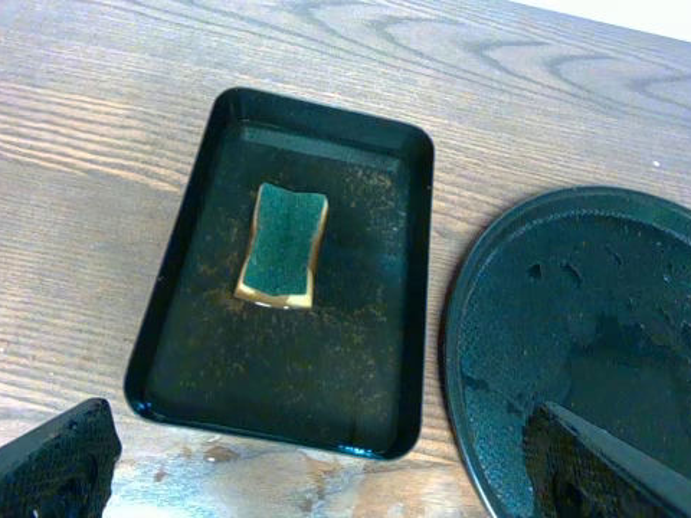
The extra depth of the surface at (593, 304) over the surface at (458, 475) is 8 centimeters.
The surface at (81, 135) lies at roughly 38 centimeters from the camera.
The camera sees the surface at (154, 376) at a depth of 31 centimeters.
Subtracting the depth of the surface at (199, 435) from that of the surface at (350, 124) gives 10 centimeters.
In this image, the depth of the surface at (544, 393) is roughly 36 centimeters.
